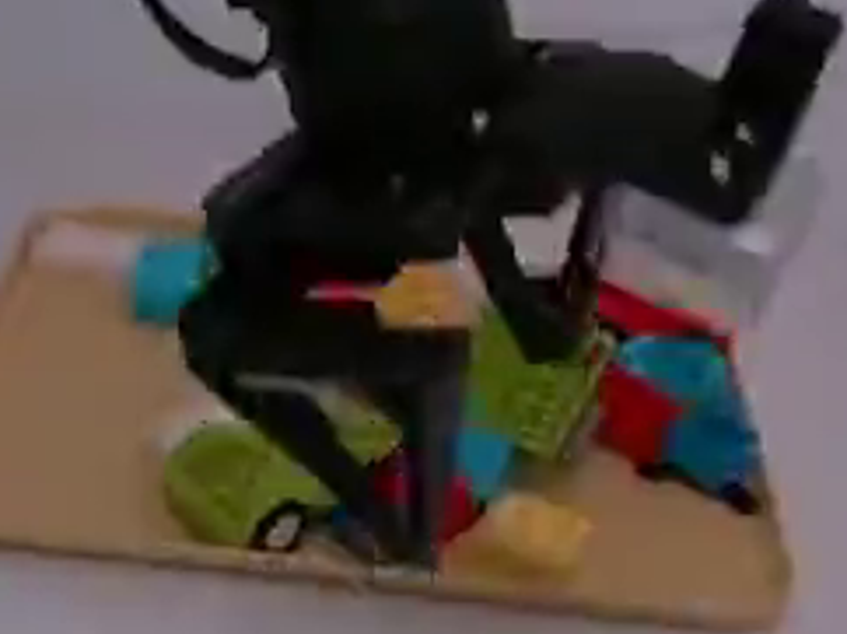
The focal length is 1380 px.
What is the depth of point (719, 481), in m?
0.639
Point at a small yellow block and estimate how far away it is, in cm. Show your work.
Pixel: (537, 534)
Opposite edges: (484, 515), (582, 551)
Apparent size = sqrt((582 - 484)^2 + (551 - 515)^2) = 104 px
Real size ≈ 4.4 cm
Depth = focal length * real size / apparent size = 1380 * 4.4 / 104 = 58.4 cm
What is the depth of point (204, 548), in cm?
55.1
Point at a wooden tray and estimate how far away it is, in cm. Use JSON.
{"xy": [40, 436], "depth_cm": 60.1}
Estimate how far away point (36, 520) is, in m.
0.559
